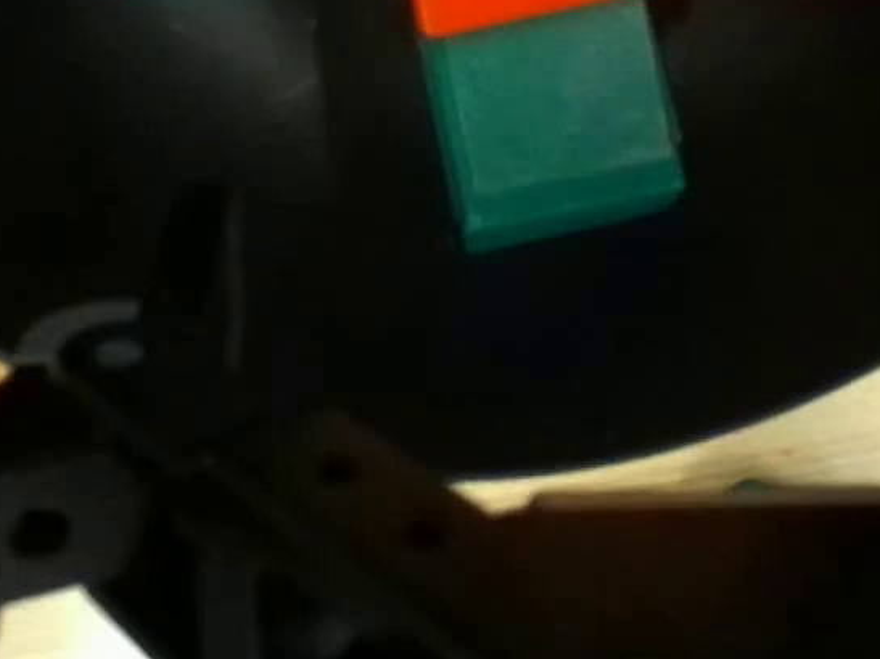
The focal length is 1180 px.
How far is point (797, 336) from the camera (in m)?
0.16
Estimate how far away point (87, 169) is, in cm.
16.5
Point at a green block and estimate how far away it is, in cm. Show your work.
Pixel: (549, 87)
Endpoints: (442, 148), (668, 99)
Apparent span = √((668 - 442)² + (148 - 99)²) = 231 px
Real span ≈ 3.2 cm
Distance = focal length · real span / apparent span = 1180 · 3.2 / 231 = 16.3 cm
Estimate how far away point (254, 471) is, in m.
0.09
